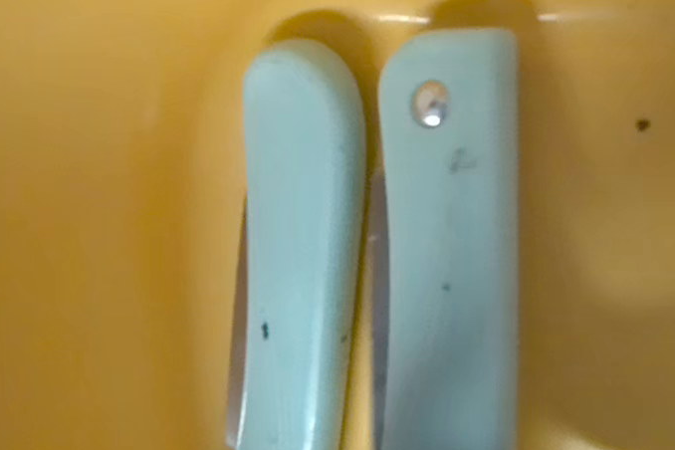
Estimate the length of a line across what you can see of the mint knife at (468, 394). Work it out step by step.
Actual span ≈ 2.0 cm
Edges: (378, 391), (517, 396)
Span in pixels = √((517 − 378)² + (396 − 391)²) = 139 px
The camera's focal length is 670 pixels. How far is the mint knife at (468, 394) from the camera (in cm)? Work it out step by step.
Depth = focal length × actual span ÷ span in pixels = 670 × 2.0 ÷ 139 = 9.6 cm
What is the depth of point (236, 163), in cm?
11.8
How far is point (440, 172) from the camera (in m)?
0.097
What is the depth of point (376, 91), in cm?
10.9
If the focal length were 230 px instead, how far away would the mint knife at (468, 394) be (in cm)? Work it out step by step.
Depth = focal length × actual span ÷ span in pixels = 230 × 2.0 ÷ 139 = 3.3 cm
